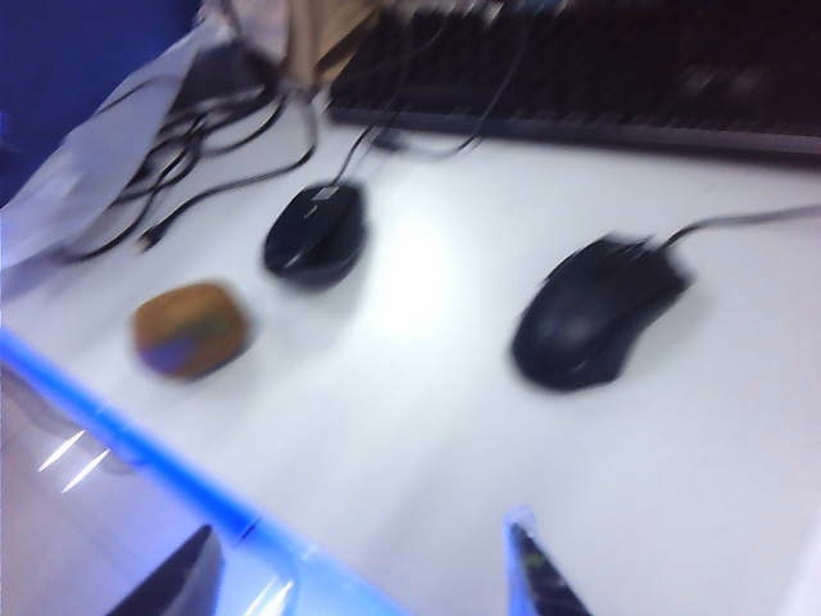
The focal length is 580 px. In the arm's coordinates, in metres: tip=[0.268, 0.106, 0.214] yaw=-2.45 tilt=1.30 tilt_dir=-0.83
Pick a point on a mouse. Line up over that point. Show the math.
Mouse: at (603, 295)
Where the gripper would land: below the image
Offset right in the image ≈ 0.083 m
Offset up in the image ≈ 0.190 m
Image right, in the arm's axes = (cos(yaw), sin(yaw)) = (cos(-2.45), sin(-2.45)) = (-0.770, -0.638)
Image up, in the arm's axes = (-sin(yaw), cos(yaw)) = (0.638, -0.770)
Move = offset right × image right + offset up × image up = 0.083 × (-0.770, -0.638) + 0.190 × (0.638, -0.770) = (0.057, -0.199) m
New position = tip + move = (0.268, 0.106) + (0.057, -0.199) = (0.325, -0.093) m
Length of the move = √(0.057² + (-0.199)²) = 0.207 m
Lined up already (within 0.02 m)? 0.207 ≥ 0.02, so no
